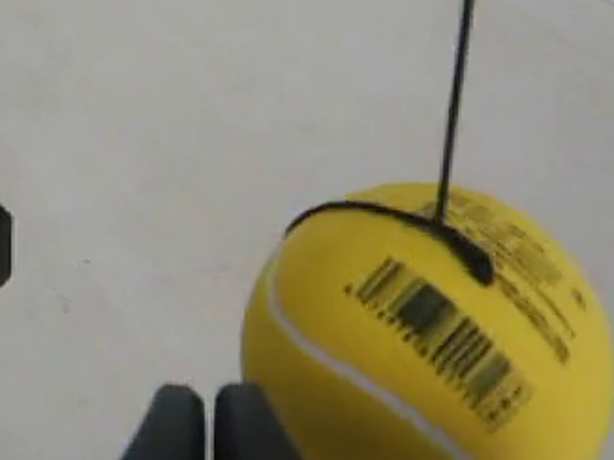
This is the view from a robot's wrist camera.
Prompt: Depth check: which is nearer the camera, point x=350, y=164 or point x=106, y=408?
Response: point x=106, y=408

Prompt: I'd like the distance from the camera to point x=226, y=102. Answer in centimeters. Leave out the unit.
Response: 47.3

Prompt: point x=445, y=23 or point x=188, y=301 nearer to camera
Response: point x=188, y=301

